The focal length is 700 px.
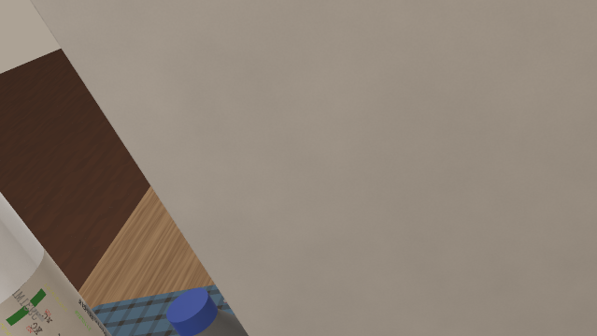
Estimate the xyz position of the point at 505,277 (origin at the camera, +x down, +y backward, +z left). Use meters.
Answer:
(0.050, -0.327, -0.096)

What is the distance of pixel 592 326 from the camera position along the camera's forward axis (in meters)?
0.34

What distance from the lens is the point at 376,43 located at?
10.76 inches

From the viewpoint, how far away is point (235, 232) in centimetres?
32.7

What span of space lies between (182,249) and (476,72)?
1.823 ft

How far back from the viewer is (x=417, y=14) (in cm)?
26.6

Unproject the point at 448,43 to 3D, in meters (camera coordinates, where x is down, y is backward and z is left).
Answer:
(-0.047, -0.271, -0.057)

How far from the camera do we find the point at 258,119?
295 mm

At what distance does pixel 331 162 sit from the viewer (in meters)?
0.30

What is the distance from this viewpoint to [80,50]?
285 mm

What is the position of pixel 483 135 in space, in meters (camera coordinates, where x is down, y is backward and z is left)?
(-0.013, -0.290, -0.076)

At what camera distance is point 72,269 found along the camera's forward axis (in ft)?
7.55

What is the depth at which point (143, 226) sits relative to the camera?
0.87 meters
